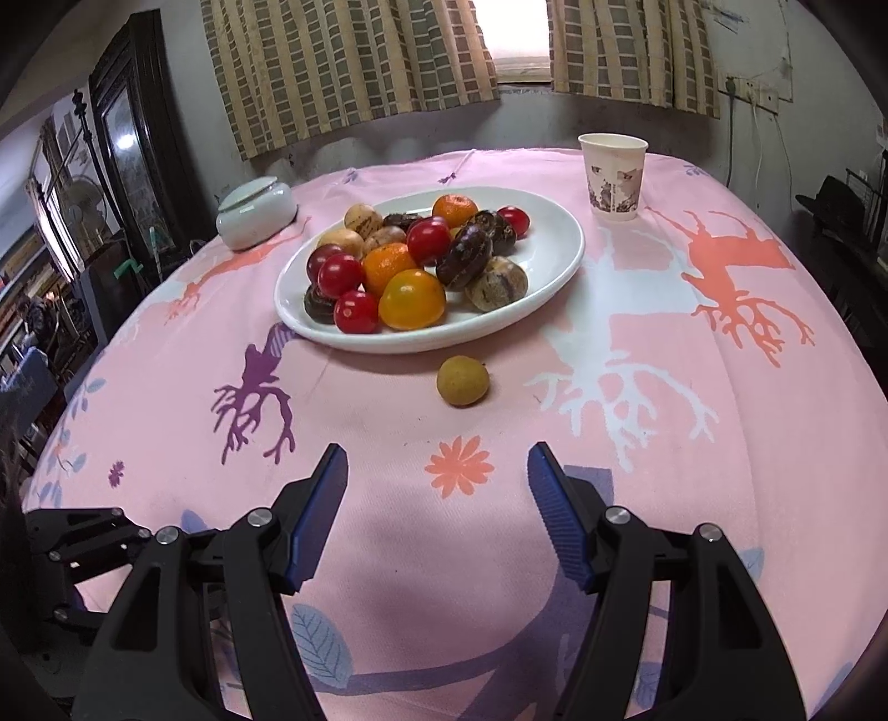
1. Where should a highlight box go to cover the paper cup, left or right?
right
2. If this photo were rotated 90 degrees clockwise, would the pale ceramic jar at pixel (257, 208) be below or above the yellow fruit at pixel (464, 379)?
above
3. Between the yellow fruit at pixel (464, 379) and the pale ceramic jar, which has the larger pixel column number, counting from the image's left edge: the yellow fruit at pixel (464, 379) or the pale ceramic jar?
the yellow fruit
4. If you stood opposite the camera facing the lens, which side is the paper cup on, left or right?
left
